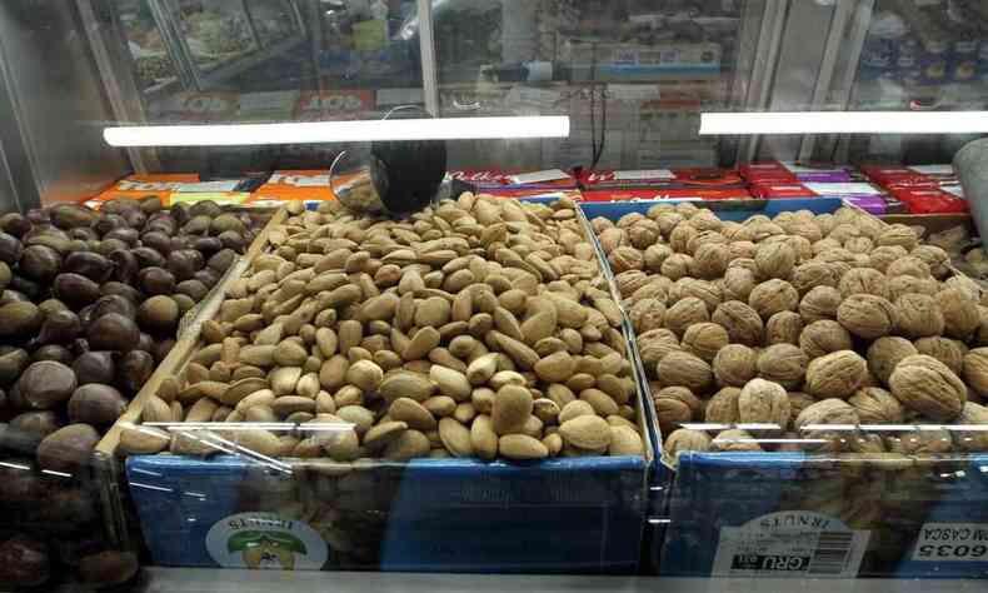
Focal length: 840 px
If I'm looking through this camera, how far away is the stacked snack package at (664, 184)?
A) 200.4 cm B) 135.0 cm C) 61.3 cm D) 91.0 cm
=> D) 91.0 cm
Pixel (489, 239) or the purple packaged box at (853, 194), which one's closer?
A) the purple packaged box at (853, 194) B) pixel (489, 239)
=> B) pixel (489, 239)
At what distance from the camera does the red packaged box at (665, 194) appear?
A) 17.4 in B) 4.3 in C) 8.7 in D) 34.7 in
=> D) 34.7 in
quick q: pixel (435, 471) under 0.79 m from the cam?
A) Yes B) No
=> A) Yes
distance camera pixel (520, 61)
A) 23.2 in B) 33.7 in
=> B) 33.7 in
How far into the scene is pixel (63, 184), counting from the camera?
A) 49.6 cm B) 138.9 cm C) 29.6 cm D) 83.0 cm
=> D) 83.0 cm
